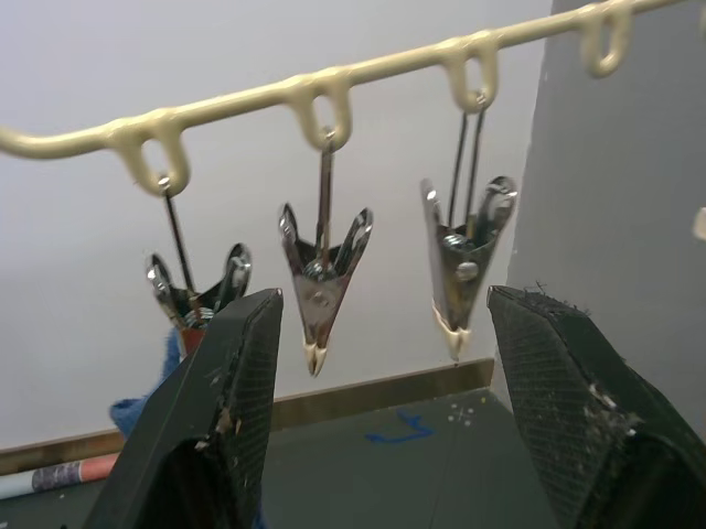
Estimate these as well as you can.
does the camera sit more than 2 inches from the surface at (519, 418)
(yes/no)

yes

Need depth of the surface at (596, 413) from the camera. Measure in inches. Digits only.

2.5

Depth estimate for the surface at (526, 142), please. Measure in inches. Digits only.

34.0

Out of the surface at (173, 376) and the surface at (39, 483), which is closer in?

surface at (173, 376)

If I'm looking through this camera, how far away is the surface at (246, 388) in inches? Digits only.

2.7

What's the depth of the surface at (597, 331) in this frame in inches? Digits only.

3.0

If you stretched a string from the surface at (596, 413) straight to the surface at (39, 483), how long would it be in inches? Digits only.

45.9

